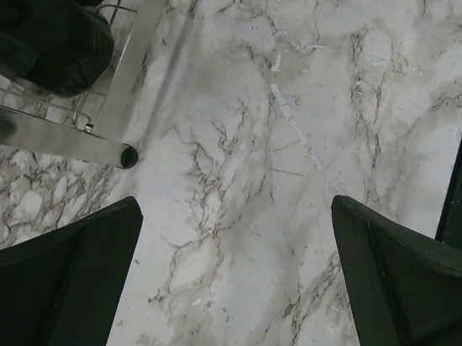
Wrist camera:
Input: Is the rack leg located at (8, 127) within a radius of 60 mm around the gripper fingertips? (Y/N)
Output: N
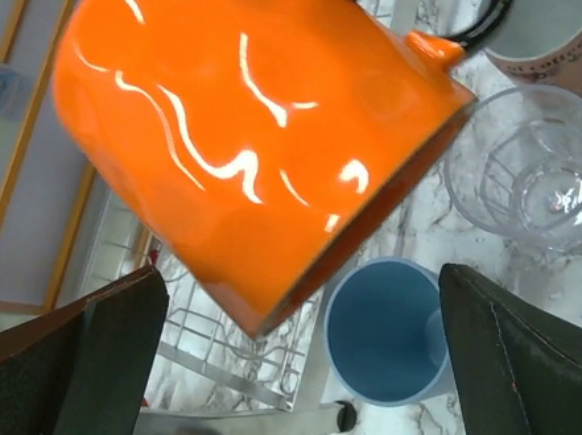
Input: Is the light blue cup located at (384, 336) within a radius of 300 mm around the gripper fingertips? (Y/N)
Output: Y
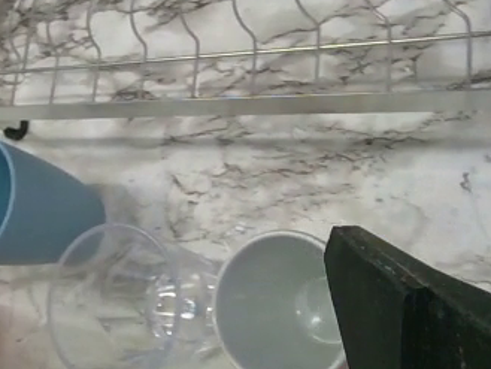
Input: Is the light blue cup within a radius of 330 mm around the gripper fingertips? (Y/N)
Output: Y
